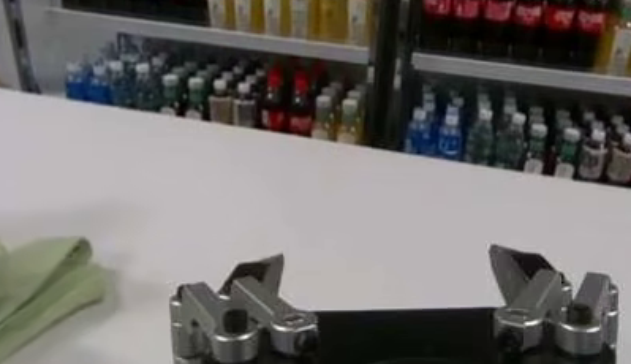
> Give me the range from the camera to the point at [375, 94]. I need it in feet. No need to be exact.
approx. 4 ft
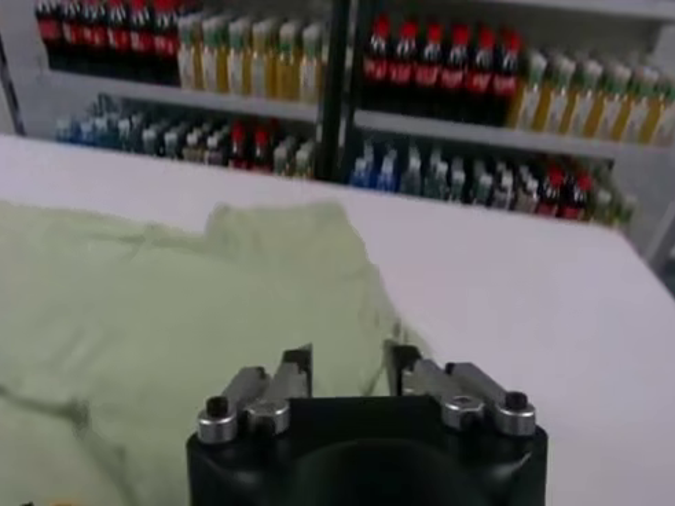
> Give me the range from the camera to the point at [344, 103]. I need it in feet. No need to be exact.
approx. 4 ft
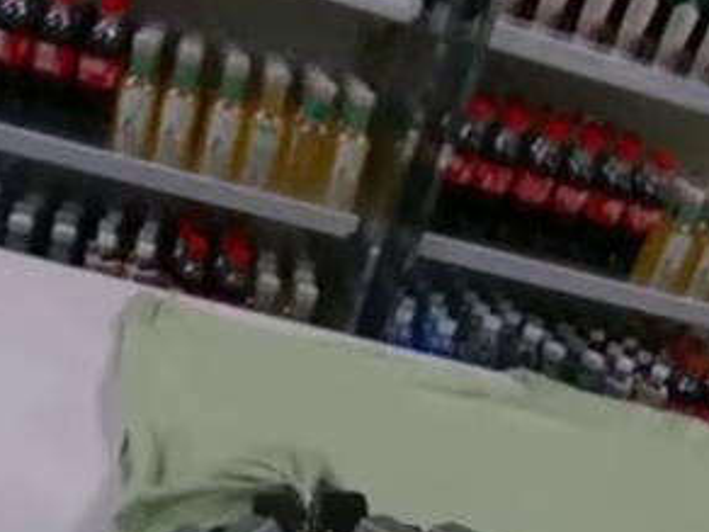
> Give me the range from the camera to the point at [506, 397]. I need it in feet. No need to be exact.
approx. 2 ft
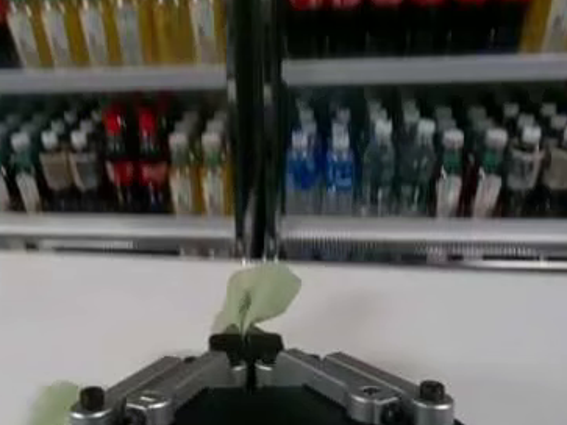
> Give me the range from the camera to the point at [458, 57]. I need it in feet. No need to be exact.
approx. 3 ft
